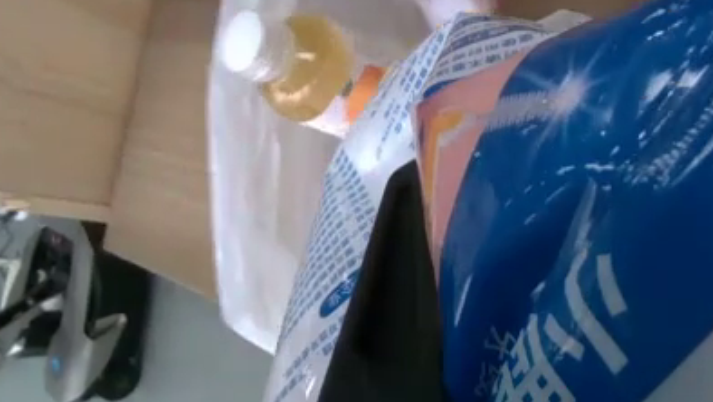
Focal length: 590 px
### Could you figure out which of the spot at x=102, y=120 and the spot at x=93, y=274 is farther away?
The spot at x=93, y=274.

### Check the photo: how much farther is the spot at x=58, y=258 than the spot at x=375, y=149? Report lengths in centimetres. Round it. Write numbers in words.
One hundred eighty centimetres.

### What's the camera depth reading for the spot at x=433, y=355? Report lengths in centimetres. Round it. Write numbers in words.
Seven centimetres.

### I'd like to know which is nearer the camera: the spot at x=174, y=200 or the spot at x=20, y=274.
The spot at x=174, y=200.

